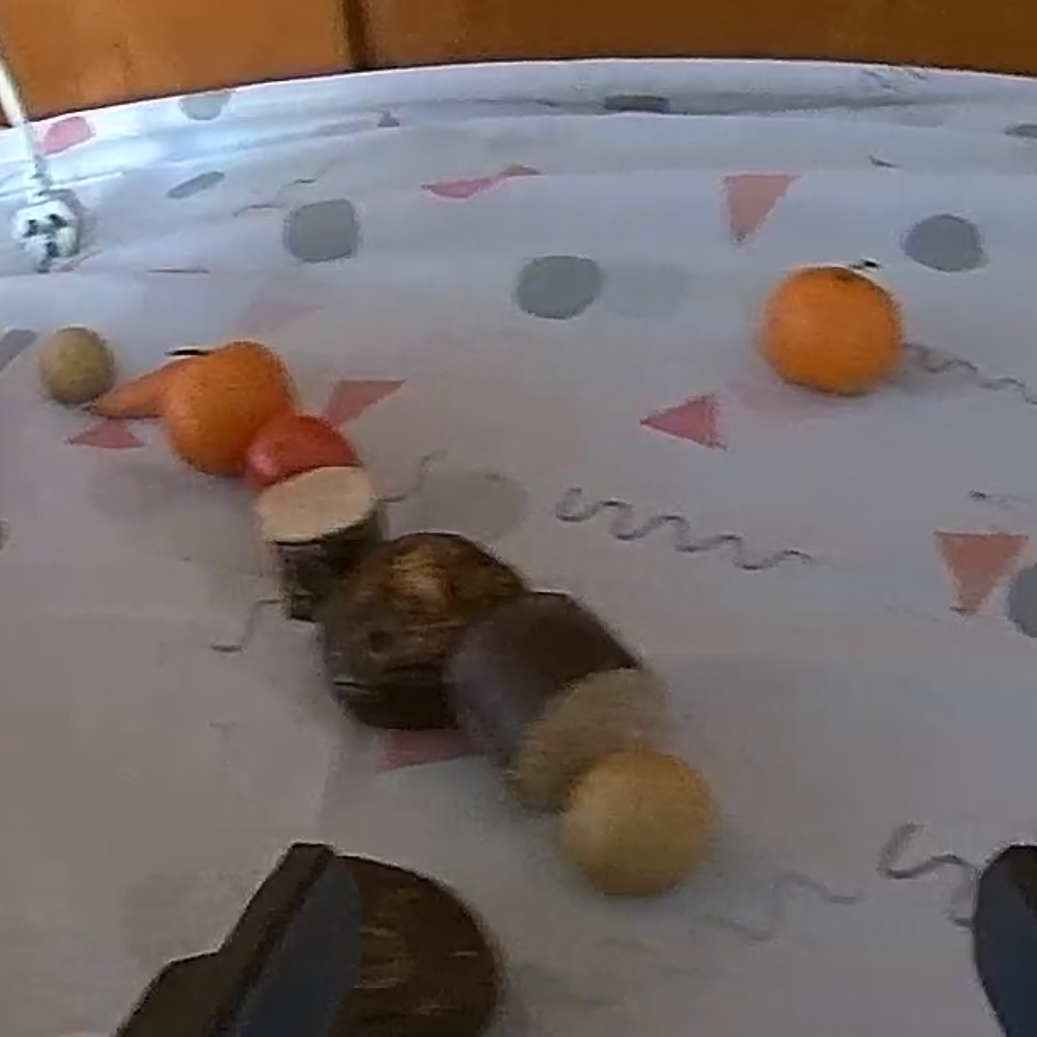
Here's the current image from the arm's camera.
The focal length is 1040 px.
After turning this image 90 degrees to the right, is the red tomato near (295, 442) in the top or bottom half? top
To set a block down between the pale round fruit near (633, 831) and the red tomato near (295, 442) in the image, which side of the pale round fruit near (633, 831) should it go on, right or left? left
